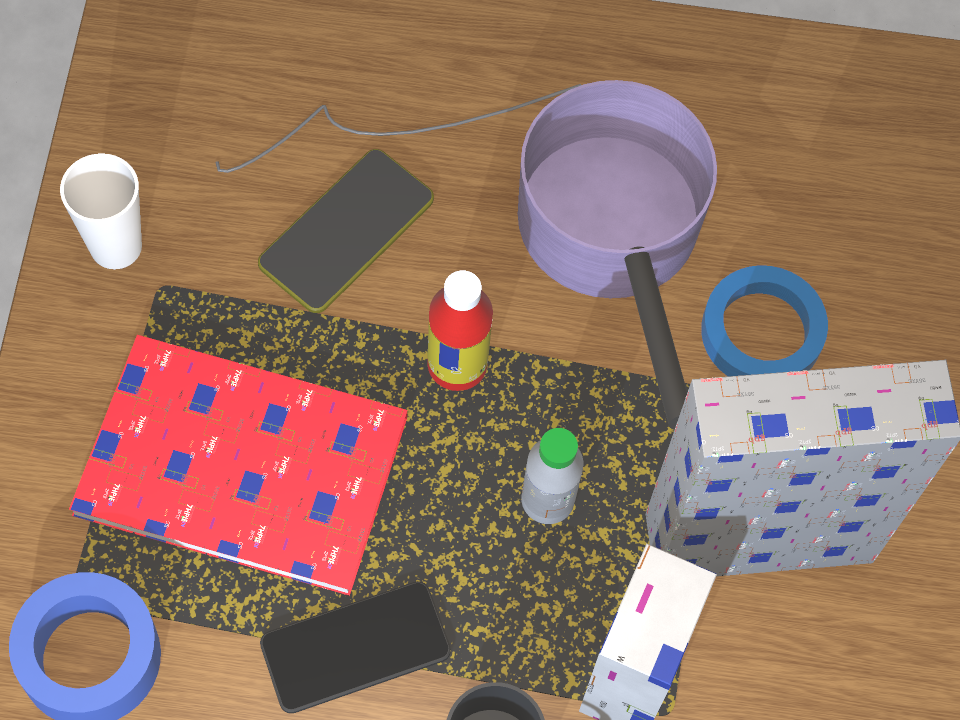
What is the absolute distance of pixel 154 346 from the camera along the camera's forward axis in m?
1.733

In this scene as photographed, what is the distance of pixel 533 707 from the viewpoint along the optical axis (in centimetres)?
156.2

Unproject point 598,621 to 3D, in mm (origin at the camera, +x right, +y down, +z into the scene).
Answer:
(98, 217, 1668)

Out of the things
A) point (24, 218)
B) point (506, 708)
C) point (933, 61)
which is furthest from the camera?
point (24, 218)

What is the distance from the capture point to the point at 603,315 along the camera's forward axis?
178.3cm

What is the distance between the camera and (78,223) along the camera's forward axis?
1.696 meters

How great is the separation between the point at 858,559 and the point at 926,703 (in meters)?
0.129

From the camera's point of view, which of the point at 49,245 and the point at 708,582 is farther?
the point at 49,245

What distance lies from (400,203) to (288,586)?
367 mm

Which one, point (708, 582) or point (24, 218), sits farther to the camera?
point (24, 218)

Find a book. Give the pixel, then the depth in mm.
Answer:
(240, 464), 1693 mm

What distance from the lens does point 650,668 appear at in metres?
1.471

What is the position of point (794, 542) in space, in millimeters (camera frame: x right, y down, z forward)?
(253, 147, 1621)

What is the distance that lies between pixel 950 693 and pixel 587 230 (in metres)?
0.512

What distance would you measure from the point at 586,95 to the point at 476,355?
26.7 centimetres

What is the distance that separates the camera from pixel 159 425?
170.4cm

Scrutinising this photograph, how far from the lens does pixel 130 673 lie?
1587 millimetres

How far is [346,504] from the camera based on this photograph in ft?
5.519
